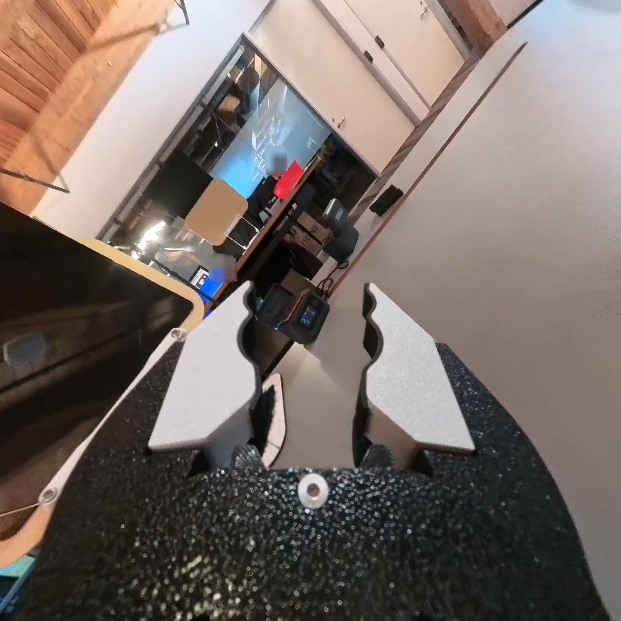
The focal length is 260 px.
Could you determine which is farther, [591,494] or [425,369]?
[591,494]

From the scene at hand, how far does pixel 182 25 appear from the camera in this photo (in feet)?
9.829

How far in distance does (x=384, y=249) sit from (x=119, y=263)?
1.297 ft

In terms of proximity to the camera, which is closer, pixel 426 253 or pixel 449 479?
pixel 449 479

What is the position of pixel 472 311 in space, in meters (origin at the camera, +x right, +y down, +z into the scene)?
(0.123, 0.001, 0.198)

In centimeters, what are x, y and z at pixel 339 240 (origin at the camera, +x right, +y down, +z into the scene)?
(5.5, -13.2, 49.2)

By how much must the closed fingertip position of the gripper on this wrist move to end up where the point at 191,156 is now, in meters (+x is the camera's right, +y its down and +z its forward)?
(-1.562, -2.015, 3.280)

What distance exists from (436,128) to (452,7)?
335.5 cm

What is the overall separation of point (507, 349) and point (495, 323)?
23mm

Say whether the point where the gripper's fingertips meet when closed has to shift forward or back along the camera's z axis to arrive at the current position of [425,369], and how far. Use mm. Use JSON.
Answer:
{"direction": "back", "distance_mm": 71}

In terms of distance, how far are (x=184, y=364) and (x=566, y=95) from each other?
1.388 feet

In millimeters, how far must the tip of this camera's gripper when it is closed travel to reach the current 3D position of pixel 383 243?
301

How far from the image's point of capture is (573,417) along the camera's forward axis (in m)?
0.119

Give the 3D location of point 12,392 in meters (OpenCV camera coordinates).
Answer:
(-0.328, 0.090, 0.286)

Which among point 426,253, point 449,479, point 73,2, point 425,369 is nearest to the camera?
point 449,479

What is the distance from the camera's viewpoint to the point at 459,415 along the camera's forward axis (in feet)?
0.223

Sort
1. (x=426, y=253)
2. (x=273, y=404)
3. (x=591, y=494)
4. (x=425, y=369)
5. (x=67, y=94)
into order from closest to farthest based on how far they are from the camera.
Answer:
1. (x=425, y=369)
2. (x=591, y=494)
3. (x=426, y=253)
4. (x=273, y=404)
5. (x=67, y=94)

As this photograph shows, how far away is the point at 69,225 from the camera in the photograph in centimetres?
316.7

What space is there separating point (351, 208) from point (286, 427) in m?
4.136

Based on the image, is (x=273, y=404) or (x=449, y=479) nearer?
(x=449, y=479)

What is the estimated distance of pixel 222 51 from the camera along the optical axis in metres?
3.145

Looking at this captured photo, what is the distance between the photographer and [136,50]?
289.2 centimetres

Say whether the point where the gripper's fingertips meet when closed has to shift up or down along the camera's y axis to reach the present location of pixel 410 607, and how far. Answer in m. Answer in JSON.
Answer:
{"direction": "down", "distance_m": 0.058}

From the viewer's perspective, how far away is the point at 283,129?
356.2 cm

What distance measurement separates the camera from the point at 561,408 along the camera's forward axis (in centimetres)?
12.4

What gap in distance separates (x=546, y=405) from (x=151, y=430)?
17.0 centimetres

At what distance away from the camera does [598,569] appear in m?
0.090
